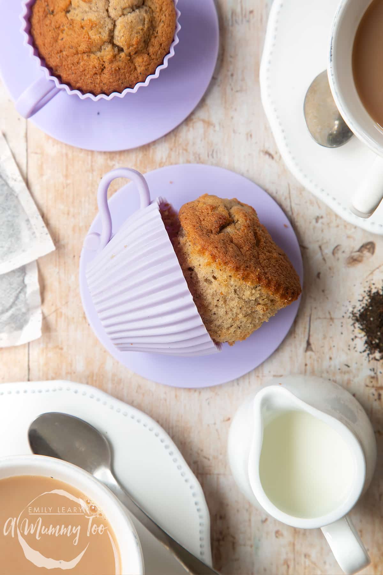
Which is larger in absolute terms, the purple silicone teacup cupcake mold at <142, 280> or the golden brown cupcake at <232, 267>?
The purple silicone teacup cupcake mold, I'd say.

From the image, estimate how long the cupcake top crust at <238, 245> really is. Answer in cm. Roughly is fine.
It comes to about 7 centimeters.

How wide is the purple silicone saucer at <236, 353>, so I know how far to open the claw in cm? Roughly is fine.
I'd say 11 centimeters.

